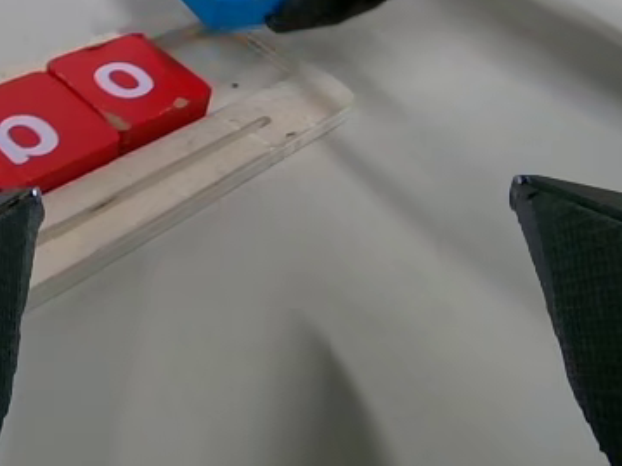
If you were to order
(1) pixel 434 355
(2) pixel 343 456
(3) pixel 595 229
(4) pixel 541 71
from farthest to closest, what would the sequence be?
1. (4) pixel 541 71
2. (1) pixel 434 355
3. (2) pixel 343 456
4. (3) pixel 595 229

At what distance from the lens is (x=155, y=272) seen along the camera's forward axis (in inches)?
5.84

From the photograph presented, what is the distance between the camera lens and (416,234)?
18.1 cm

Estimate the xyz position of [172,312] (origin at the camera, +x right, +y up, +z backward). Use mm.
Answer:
(-29, -17, -143)

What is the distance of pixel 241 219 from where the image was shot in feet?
0.55

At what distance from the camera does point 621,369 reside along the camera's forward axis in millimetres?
83

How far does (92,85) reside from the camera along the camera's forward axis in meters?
0.17

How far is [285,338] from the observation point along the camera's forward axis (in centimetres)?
14.7

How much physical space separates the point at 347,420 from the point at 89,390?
0.05m

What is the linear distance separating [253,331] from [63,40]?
0.12 metres

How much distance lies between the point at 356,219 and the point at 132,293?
0.06m

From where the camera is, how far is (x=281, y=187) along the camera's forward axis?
0.591 ft

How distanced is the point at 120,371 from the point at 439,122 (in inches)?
5.27

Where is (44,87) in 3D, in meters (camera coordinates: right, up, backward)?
(-0.066, 0.036, -0.162)

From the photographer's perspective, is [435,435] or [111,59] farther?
[111,59]

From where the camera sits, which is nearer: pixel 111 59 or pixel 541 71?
pixel 111 59

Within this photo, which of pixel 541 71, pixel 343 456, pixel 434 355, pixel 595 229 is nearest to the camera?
pixel 595 229

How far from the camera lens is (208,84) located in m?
0.20

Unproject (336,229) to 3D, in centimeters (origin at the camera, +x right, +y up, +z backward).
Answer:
(0.6, 0.1, -17.4)

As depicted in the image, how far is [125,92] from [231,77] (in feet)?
0.14

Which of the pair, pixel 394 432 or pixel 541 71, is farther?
pixel 541 71

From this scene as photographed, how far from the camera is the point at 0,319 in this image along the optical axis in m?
0.08
